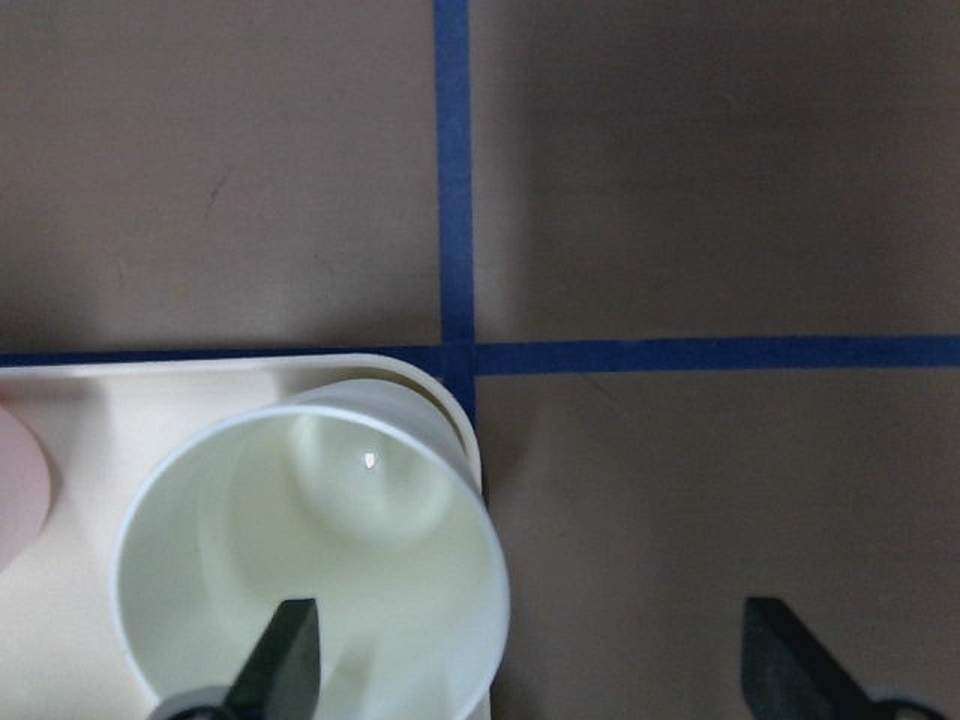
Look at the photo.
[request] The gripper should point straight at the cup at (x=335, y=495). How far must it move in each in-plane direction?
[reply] 2.3 inches to the left, 0.4 inches up
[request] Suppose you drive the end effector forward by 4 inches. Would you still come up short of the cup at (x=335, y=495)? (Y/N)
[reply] N
